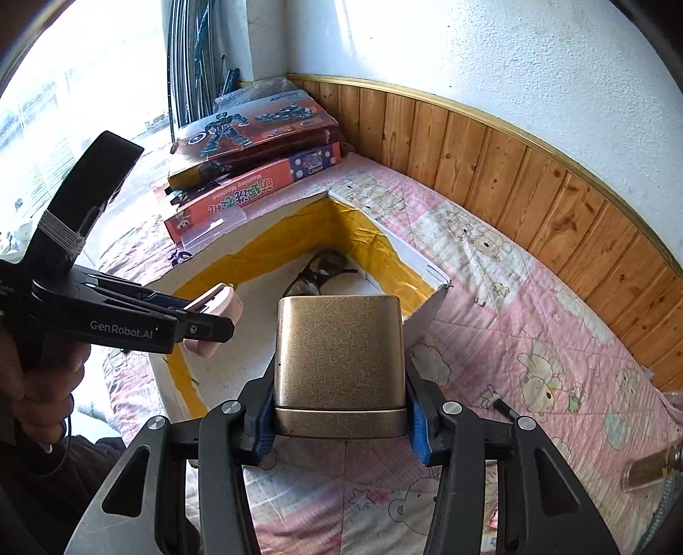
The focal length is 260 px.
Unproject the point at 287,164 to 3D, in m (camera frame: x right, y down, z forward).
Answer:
(-0.128, -0.294, 0.560)

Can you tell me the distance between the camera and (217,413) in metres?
0.07

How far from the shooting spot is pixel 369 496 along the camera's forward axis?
226mm

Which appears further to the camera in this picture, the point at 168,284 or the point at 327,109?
the point at 327,109

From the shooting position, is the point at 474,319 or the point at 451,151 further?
the point at 451,151

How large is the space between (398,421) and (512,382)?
12.96 inches

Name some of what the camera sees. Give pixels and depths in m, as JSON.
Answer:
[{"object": "gold tin", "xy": [340, 367], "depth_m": 0.086}]

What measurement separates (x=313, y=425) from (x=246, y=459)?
0.084 ft

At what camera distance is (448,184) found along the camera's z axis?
0.55m

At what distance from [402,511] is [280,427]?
0.845ft

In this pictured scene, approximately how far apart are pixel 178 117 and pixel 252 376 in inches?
39.56

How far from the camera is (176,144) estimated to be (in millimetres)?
556

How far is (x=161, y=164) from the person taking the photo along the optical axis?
2.79 metres

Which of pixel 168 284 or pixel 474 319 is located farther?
pixel 474 319

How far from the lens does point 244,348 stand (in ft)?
1.12

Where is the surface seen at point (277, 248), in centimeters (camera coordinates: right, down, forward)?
(-9.5, -6.1, 38.0)

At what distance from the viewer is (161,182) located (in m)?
0.55

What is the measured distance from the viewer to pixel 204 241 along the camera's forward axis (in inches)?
18.33
